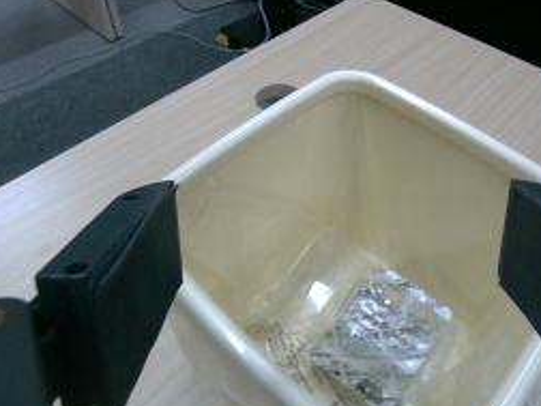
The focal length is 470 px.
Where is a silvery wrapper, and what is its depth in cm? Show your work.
Pixel: (374, 349)
Endpoints: (344, 394), (426, 294)
Span in pixels = √((426 − 344)² + (394 − 294)²) = 129 px
Actual span ≈ 8.3 cm
Distance = focal length × actual span / span in pixels = 470 × 8.3 / 129 = 30.2 cm
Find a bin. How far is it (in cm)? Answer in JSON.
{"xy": [353, 164], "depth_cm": 29.9}
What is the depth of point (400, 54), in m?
0.535
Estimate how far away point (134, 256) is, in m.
0.074
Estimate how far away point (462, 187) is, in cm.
25.1
